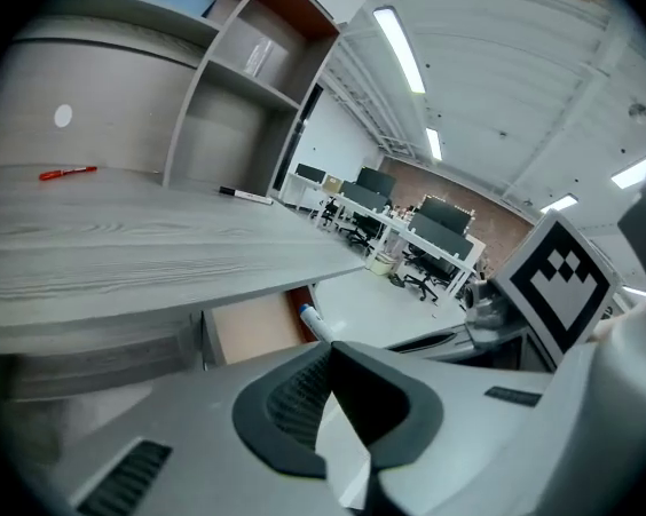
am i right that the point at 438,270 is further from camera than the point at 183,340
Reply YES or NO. YES
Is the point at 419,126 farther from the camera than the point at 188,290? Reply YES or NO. YES
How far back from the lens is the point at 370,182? 7.7 feet
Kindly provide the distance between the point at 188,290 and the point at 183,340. 0.4 feet
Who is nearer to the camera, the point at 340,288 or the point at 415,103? the point at 340,288
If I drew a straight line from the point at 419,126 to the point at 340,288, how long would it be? 11.9 feet
